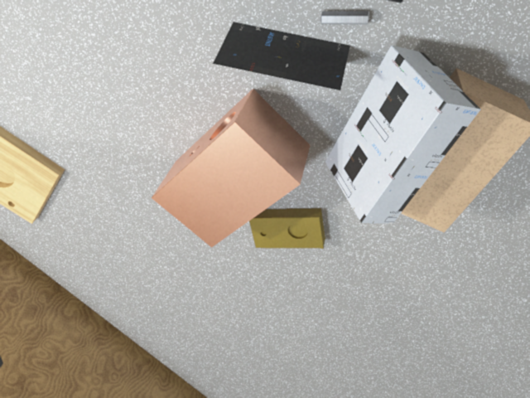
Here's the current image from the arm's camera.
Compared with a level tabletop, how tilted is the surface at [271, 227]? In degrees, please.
0
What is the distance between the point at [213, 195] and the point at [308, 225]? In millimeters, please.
107
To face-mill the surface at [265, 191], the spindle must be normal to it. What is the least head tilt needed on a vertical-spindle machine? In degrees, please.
0
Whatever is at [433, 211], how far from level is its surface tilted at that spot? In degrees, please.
0
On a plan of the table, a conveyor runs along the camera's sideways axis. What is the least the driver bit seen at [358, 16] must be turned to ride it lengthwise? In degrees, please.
4
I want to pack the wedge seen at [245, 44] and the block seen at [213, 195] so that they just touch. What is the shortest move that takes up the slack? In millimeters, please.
37
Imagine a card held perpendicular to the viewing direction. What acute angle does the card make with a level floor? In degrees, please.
39
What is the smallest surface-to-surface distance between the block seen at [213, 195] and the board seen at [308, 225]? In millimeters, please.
16
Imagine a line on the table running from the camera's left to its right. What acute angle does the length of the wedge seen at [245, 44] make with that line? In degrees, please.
8
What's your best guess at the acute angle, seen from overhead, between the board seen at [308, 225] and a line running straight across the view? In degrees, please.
10
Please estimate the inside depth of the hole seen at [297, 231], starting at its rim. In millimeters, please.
3
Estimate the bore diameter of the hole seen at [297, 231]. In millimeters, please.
20
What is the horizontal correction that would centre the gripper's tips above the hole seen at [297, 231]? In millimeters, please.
233
